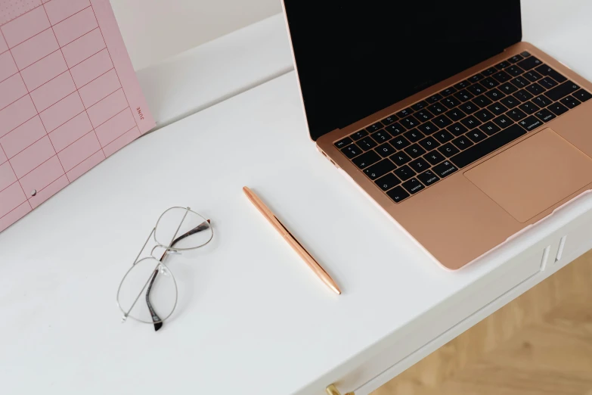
Question: What's the actual width across the rose gold pen near (291, 241)? A rough figure will do.
Answer: 9 mm.

Question: What is the real-world size of the rose gold pen near (291, 241) at its longest? A rough figure will do.
Answer: 146 mm.

Question: The eyeglasses are bigger or the space bar key near (488, 146) is bigger?
Answer: The eyeglasses.

Question: What would a ruler say the metal eyeglass frame is, lengthwise? A rough figure will do.
Answer: 131 mm.

Question: the depth at the metal eyeglass frame? A rough figure will do.
Answer: 922 mm.

